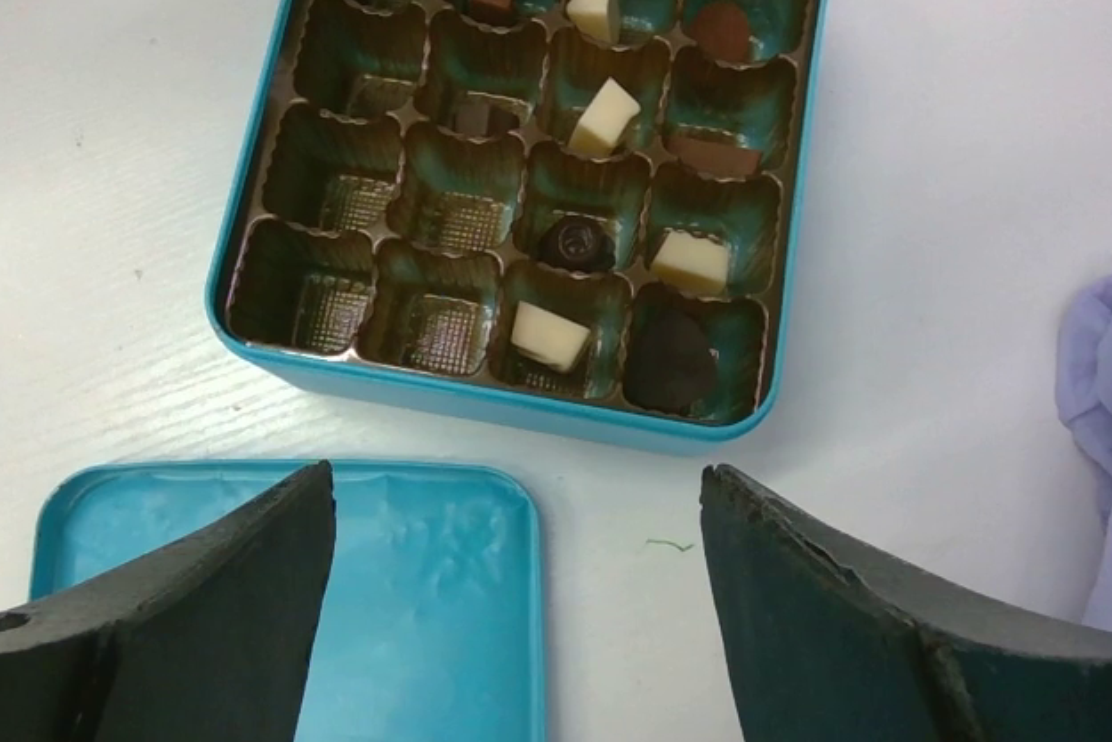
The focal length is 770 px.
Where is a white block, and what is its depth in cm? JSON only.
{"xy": [550, 338], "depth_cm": 26.5}
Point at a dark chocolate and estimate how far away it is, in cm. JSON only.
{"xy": [669, 360], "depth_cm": 26.5}
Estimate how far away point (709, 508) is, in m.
0.14
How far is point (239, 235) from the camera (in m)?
0.25
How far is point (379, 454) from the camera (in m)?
0.29
